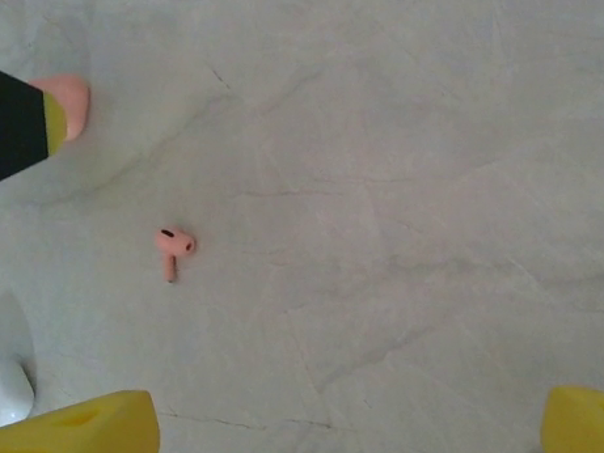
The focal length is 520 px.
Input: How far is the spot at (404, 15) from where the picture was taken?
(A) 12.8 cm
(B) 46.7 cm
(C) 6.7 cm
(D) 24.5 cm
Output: D
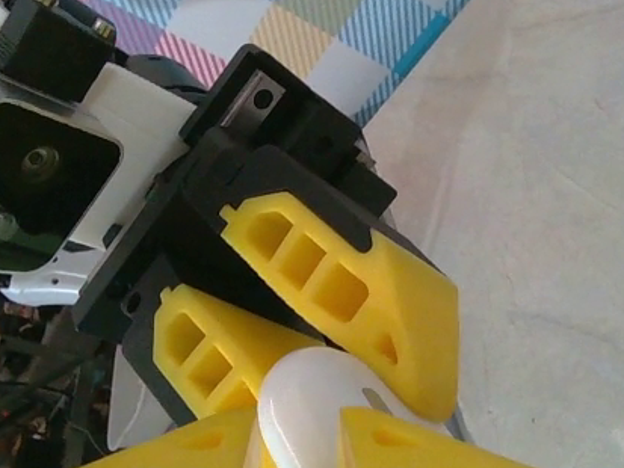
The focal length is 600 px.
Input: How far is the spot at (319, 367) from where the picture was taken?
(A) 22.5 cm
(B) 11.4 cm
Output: B
